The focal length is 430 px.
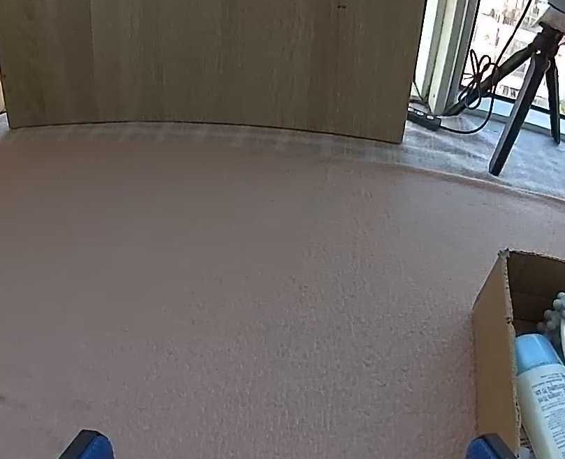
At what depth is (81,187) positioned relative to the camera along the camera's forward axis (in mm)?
413

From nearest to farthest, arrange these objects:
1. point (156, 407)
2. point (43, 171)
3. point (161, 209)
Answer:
point (156, 407) < point (161, 209) < point (43, 171)

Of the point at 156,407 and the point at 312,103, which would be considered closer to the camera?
the point at 156,407

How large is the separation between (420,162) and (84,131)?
40.5 cm

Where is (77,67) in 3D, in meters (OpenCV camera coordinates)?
(-0.257, -0.219, 0.483)

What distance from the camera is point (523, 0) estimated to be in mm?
445

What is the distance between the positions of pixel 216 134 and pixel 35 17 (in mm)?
306

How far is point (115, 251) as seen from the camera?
342mm

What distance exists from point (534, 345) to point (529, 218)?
0.669 ft

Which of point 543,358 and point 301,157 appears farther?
point 301,157

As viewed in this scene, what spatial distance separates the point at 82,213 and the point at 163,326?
16.7 cm

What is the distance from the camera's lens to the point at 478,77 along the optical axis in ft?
1.546

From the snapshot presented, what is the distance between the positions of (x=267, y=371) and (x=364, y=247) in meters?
0.135

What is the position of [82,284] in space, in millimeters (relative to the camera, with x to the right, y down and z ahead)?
(-158, 38, 315)

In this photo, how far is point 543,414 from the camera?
18.5 centimetres

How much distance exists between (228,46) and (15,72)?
1.022ft

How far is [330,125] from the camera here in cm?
47.8

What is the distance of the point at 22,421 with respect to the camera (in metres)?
0.227

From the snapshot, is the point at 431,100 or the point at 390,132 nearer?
the point at 390,132

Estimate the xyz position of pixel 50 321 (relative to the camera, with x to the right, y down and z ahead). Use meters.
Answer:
(-0.176, 0.062, 0.288)

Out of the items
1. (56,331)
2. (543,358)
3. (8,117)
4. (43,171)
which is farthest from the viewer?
(8,117)

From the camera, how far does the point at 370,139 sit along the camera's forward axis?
0.477 m

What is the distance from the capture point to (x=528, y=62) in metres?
0.437
